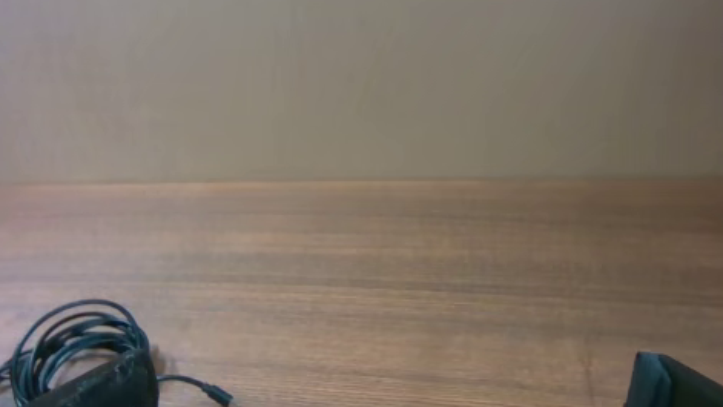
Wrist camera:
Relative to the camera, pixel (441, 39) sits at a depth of 21 inches.
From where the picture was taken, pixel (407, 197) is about 23 inches away.
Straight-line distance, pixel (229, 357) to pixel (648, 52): 20 inches.
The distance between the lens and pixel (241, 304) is 17 inches.
